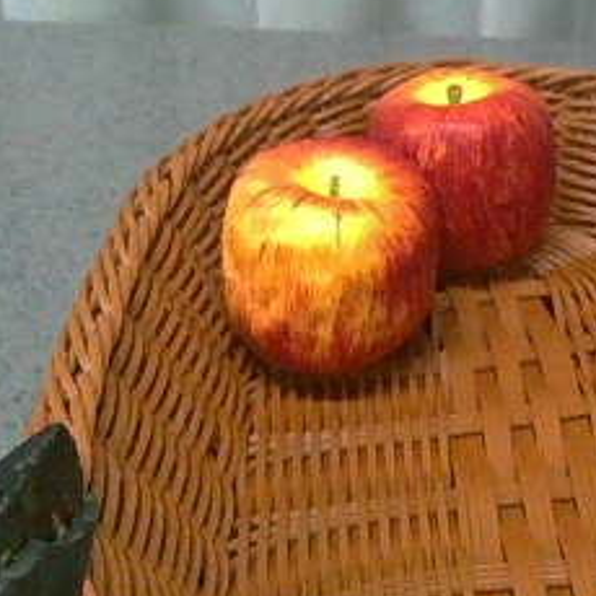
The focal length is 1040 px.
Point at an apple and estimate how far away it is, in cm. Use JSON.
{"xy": [475, 128], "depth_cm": 34.5}
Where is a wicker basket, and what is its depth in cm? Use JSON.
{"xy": [592, 563], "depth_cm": 26.9}
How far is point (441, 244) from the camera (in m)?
0.35
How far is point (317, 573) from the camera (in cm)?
26.5
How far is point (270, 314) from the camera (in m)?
0.30
